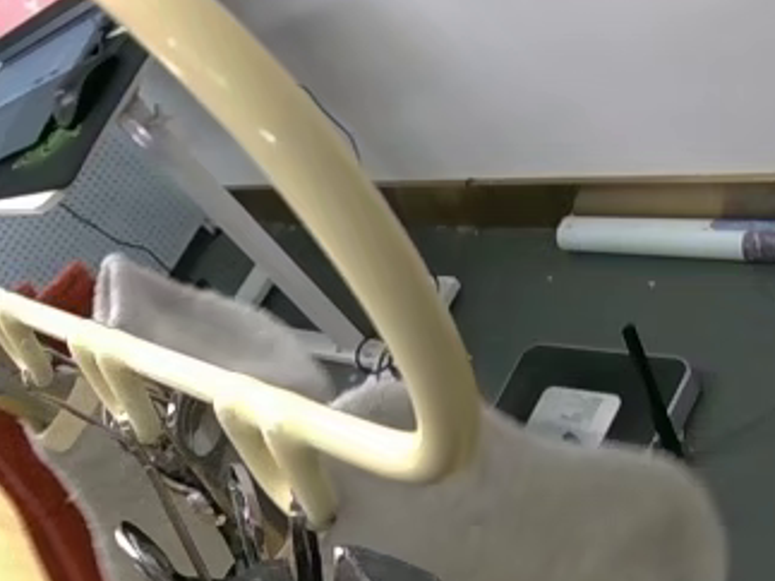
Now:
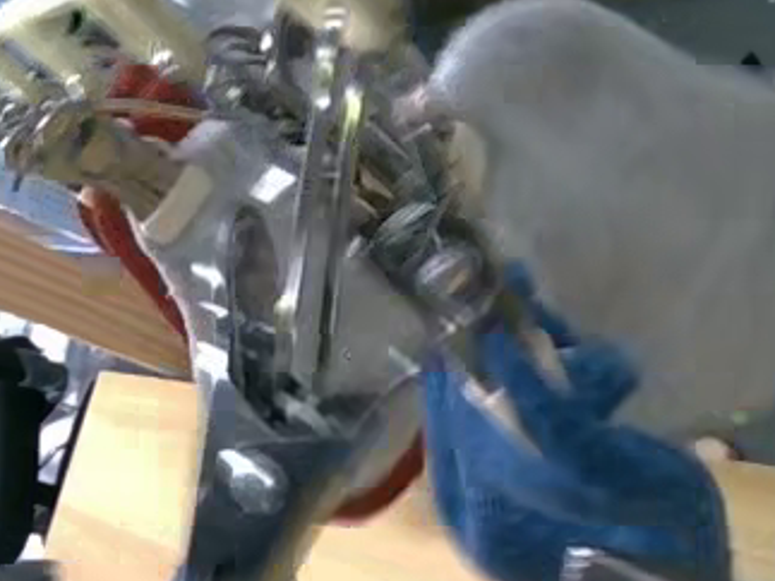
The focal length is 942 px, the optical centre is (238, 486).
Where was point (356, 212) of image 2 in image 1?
moved
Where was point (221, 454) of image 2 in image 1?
moved
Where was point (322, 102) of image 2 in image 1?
moved
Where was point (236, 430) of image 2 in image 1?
moved
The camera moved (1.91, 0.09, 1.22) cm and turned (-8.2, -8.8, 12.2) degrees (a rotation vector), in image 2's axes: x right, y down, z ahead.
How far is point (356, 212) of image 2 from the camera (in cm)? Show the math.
In image 1: it moved, so can't triangulate
Estimated depth: about 10.0 cm
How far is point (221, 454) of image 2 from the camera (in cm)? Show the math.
In image 1: it moved, so can't triangulate
Estimated depth: about 10.7 cm
